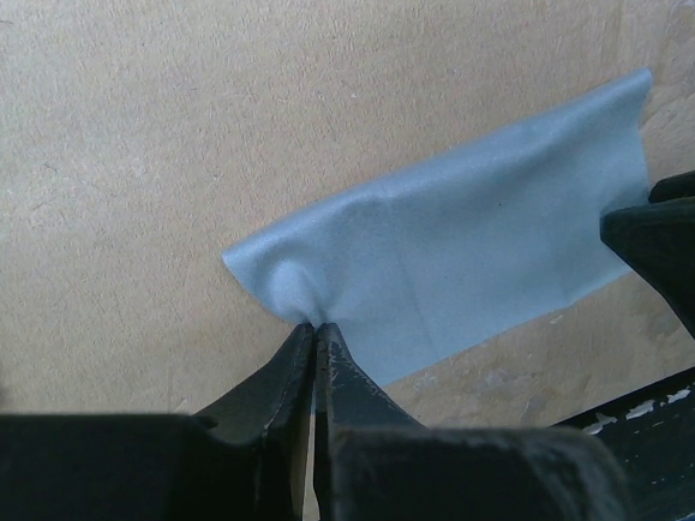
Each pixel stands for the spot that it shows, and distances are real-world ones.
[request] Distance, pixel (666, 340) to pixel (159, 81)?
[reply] 19.7 cm or so.
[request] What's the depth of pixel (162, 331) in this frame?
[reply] 14.4 cm from the camera.
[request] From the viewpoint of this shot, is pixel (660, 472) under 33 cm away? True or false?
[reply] True.
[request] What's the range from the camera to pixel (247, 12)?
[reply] I'd say 12.6 cm.
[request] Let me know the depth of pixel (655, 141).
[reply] Close to 15.5 cm.
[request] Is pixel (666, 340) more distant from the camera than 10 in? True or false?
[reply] False.
